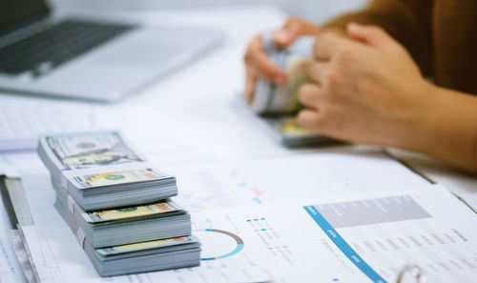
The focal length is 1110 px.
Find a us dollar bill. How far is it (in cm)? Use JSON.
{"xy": [145, 246], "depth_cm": 71.7}
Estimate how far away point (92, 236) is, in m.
0.714
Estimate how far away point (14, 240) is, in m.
0.761
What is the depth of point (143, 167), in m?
0.778
